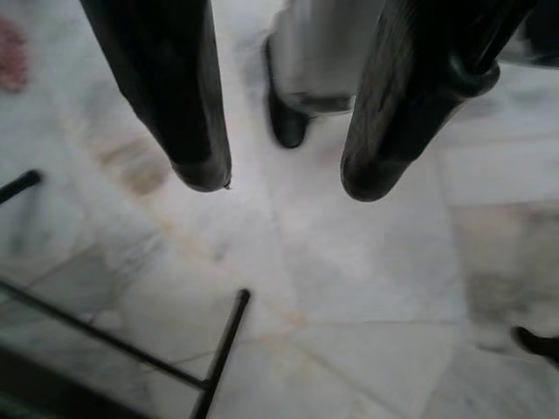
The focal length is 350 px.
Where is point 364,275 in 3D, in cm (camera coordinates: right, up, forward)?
(15.7, -11.3, 65.0)

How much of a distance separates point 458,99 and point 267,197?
0.57m

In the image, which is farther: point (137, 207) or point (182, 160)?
point (137, 207)

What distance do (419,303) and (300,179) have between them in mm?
326

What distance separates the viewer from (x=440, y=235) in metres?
0.65

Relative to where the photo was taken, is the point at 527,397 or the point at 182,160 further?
the point at 527,397

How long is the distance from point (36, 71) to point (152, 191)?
0.894 ft

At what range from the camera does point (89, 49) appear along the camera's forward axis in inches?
23.20

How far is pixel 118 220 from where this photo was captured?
0.62 meters

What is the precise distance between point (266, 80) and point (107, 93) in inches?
10.77

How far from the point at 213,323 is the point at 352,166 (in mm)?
608

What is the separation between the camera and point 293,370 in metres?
0.66

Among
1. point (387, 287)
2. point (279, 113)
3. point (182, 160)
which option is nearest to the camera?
point (182, 160)

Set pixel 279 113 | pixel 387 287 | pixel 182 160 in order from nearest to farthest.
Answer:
pixel 182 160 < pixel 279 113 < pixel 387 287

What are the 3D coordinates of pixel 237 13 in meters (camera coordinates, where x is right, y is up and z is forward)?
(-0.072, 0.336, 0.586)

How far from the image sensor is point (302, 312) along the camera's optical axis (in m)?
0.65

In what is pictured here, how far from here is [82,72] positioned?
593 mm

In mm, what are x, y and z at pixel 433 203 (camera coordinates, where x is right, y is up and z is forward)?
(283, 19, 644)

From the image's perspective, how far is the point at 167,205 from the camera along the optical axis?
0.62m

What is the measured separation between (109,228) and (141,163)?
5.04 inches

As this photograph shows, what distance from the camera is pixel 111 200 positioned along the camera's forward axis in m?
0.62

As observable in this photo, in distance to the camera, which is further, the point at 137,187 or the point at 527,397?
the point at 527,397

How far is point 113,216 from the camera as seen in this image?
2.031 feet
